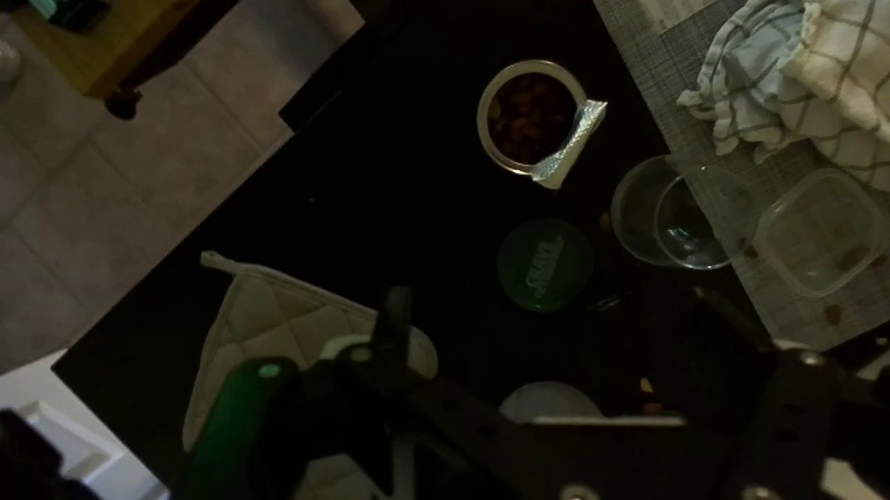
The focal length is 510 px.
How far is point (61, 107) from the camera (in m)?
1.22
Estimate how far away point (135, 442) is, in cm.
51.8
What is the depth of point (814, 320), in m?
0.46
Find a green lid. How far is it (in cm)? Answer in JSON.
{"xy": [545, 255], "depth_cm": 46.4}
